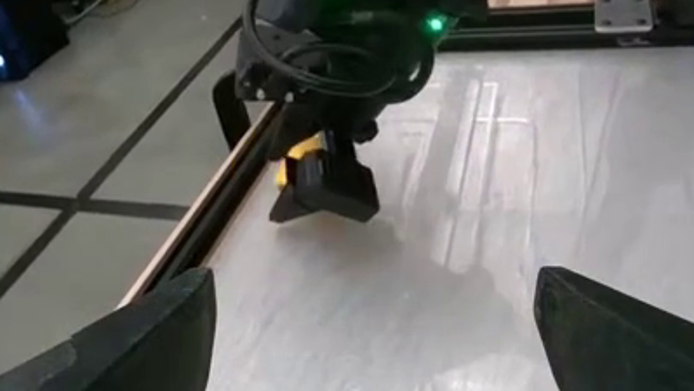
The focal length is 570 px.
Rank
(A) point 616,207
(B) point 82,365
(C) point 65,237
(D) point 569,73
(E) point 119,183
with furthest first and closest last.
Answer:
(E) point 119,183 > (C) point 65,237 > (D) point 569,73 > (A) point 616,207 > (B) point 82,365

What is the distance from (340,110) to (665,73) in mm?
335

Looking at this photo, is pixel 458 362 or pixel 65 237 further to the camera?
pixel 65 237

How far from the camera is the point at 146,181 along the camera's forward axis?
2117 mm

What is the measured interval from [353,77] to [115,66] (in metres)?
3.032

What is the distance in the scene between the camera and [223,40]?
9.926ft

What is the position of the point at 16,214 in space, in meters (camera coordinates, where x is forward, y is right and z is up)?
(2.105, -1.275, -0.074)

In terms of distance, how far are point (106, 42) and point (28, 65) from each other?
17.96 inches

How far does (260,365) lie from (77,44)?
141.13 inches

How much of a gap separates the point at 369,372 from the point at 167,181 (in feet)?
6.202

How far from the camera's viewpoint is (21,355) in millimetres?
1549

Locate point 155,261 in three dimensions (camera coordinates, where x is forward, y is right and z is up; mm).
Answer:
(426, -147, -51)

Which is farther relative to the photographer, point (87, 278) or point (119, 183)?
point (119, 183)

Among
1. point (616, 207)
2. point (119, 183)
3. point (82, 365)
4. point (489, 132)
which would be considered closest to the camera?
point (82, 365)

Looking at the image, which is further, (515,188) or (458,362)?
(515,188)

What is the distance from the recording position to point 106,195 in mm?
2093

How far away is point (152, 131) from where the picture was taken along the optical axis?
241.1cm

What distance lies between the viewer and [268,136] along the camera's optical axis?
0.549 meters

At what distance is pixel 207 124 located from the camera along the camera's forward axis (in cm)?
236.4

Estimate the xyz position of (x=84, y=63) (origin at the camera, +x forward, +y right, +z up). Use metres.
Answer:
(3.148, -1.504, 0.756)

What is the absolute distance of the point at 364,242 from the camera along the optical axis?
42.7 centimetres

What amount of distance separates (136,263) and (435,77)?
56.47 inches

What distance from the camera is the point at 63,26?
133.27 inches
